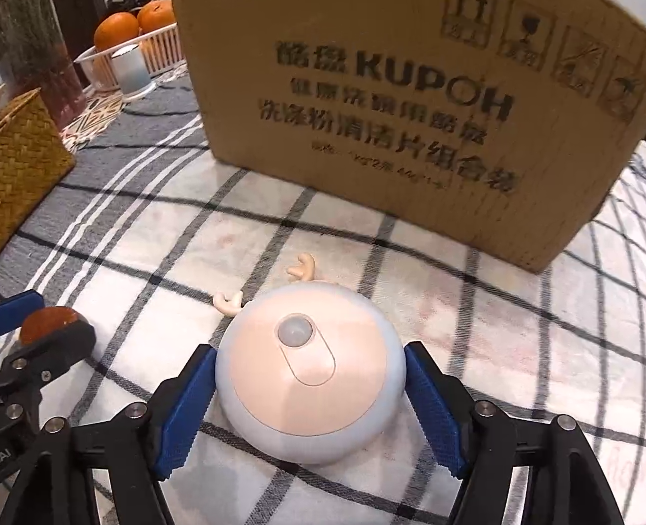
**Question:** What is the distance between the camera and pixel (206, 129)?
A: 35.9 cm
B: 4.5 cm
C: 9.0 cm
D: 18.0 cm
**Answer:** D

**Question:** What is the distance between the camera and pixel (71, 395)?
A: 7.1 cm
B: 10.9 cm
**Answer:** B

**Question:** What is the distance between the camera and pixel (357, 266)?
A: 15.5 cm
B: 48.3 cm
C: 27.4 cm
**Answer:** A

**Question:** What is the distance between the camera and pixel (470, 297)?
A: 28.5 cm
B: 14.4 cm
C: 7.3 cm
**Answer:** B

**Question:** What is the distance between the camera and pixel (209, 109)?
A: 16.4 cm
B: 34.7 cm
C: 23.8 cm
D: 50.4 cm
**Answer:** A

